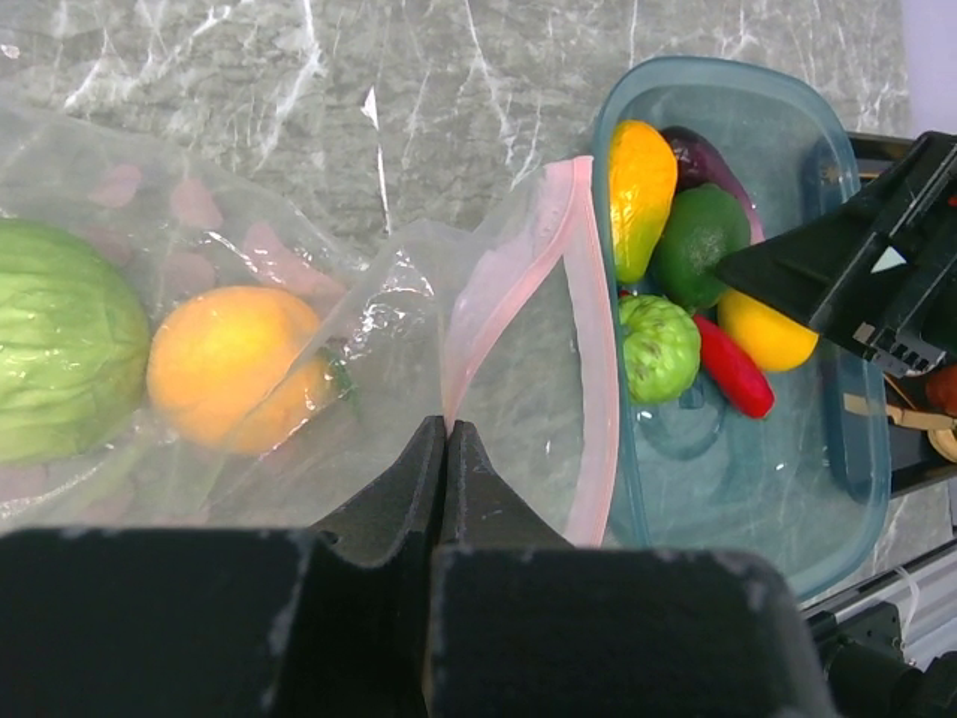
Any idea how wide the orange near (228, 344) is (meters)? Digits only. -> 0.066
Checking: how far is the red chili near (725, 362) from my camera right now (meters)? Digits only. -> 0.425
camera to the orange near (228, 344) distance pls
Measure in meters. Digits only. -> 0.260
